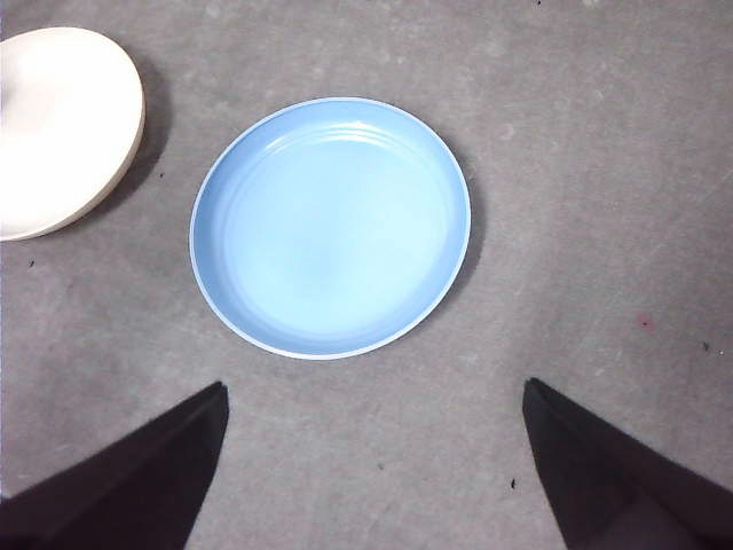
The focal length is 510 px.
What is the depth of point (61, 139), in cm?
43.9
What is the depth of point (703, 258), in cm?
34.5
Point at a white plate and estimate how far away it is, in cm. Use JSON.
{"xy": [72, 88], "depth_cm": 46.4}
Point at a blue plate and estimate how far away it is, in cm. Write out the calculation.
Location: (332, 218)
Opposite edges: (190, 228), (469, 228)
Apparent size = 469 - 190 = 279 px
True size ≈ 19.6 cm
Distance from the camera = focal length · true size / apparent size = 510 · 19.6 / 279 = 35.8 cm
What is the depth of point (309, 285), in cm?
36.8
